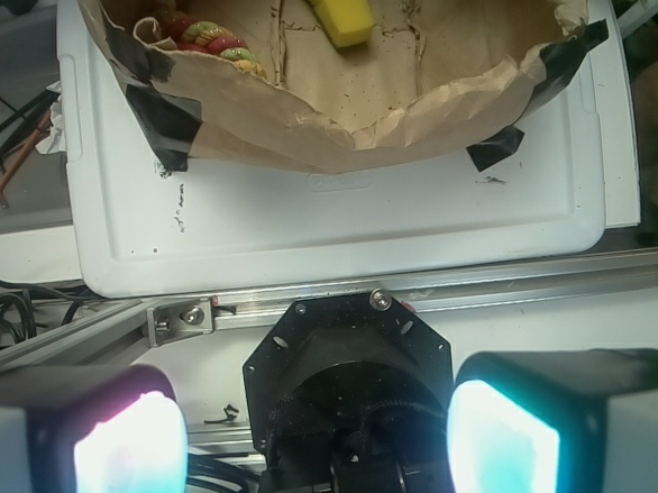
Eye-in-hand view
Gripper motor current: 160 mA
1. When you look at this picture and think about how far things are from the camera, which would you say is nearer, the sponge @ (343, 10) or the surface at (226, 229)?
The sponge @ (343, 10)
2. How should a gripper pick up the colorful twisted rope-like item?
Grip it gently across its thickness and lift slowly so it doesn't snag on the paper.
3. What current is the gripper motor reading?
The gripper motor current reads 160 mA.
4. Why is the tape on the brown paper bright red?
The tape on the brown paper is actually black, not bright red.
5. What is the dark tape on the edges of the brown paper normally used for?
Holding things in place
